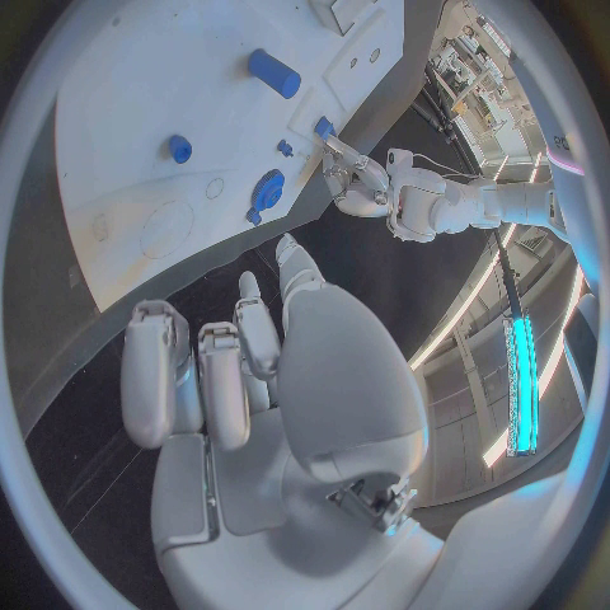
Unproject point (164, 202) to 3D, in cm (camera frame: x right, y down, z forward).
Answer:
(-12.3, -7.5, 11.8)

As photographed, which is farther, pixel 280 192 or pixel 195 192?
pixel 280 192

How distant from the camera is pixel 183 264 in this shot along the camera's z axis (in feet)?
0.709

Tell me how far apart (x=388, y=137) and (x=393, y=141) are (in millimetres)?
24

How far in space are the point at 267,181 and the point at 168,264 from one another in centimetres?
16.2

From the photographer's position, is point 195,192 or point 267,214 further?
point 267,214

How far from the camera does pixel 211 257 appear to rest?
0.272 metres

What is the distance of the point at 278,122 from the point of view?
0.510 feet

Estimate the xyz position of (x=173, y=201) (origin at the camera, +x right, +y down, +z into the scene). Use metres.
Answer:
(-0.119, -0.079, 0.127)

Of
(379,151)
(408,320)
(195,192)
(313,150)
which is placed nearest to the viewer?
(195,192)

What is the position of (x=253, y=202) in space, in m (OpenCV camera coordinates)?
(-0.068, -0.123, 0.236)

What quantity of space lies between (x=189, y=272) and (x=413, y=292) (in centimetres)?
103.5

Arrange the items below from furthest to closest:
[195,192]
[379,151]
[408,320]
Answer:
[408,320]
[379,151]
[195,192]

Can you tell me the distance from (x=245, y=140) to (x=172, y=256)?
13.9cm

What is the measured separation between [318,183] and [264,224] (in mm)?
182

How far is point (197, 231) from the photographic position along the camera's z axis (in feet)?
0.627

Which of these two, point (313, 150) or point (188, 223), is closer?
point (188, 223)

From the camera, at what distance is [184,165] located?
107 mm

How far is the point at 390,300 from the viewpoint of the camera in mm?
924

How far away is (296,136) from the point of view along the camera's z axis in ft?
0.650

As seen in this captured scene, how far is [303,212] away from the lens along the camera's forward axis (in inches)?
20.25

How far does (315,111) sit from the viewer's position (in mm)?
171

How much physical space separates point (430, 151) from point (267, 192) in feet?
2.417
